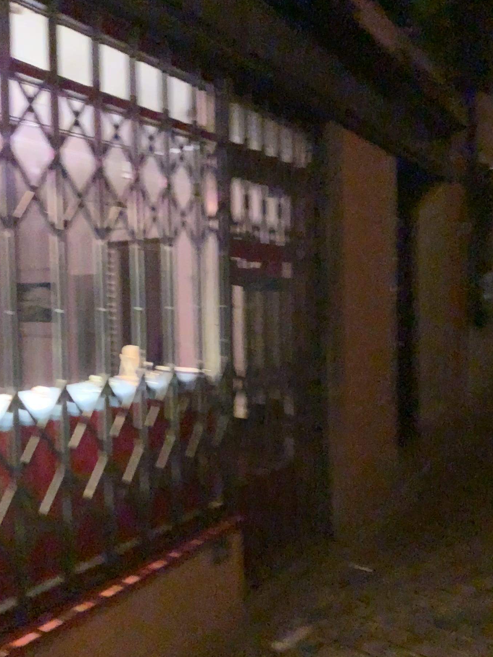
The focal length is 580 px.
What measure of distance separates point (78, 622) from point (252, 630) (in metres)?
0.85

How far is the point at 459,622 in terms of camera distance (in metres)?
2.29

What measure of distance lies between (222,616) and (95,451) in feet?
3.12

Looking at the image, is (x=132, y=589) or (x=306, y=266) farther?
(x=306, y=266)

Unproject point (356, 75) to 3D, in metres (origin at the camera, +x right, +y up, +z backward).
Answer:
(0.62, 1.42, -3.26)

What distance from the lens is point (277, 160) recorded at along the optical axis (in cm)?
270

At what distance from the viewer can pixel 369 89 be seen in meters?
3.43

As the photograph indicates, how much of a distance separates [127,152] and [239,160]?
2.33ft

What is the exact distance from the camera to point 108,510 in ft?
6.15

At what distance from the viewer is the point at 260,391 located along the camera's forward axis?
2.78 m

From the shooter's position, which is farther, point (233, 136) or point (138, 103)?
point (233, 136)

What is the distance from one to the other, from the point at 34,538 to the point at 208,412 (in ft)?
2.72

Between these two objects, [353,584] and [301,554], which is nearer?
[353,584]

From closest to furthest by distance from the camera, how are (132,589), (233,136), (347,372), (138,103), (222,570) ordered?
1. (132,589)
2. (138,103)
3. (222,570)
4. (233,136)
5. (347,372)

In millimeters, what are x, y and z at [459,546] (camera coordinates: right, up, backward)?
(1058, -1083, -2906)

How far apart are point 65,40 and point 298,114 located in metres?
1.34

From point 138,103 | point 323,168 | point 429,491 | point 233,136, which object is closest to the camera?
point 138,103

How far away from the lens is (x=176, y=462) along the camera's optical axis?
7.02ft

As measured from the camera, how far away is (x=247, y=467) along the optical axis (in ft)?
8.91

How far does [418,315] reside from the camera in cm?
454

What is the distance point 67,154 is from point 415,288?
344 centimetres

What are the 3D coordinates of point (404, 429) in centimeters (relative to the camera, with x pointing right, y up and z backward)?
(127, -81, -468)

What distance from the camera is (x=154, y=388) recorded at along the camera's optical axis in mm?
2052
